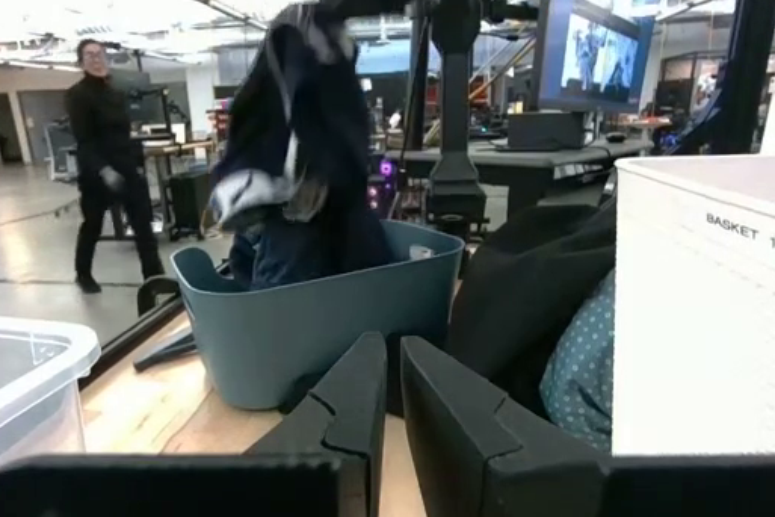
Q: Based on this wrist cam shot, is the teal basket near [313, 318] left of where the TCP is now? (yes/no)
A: yes
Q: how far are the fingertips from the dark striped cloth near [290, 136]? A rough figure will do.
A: about 12 in
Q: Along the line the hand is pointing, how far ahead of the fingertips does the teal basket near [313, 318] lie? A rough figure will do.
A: about 9 in
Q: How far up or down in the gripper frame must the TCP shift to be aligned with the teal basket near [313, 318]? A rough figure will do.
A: down 4 in
